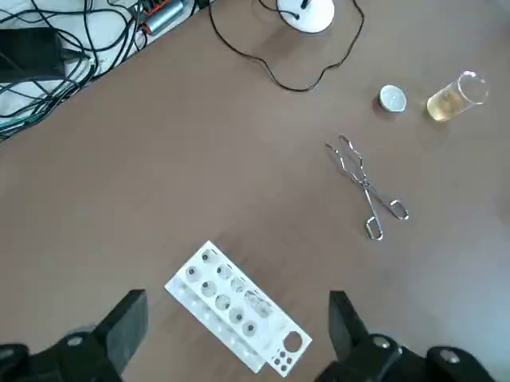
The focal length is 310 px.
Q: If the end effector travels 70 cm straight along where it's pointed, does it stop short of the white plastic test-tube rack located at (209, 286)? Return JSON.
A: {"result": false}
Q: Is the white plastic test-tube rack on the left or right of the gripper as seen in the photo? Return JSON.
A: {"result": "left"}
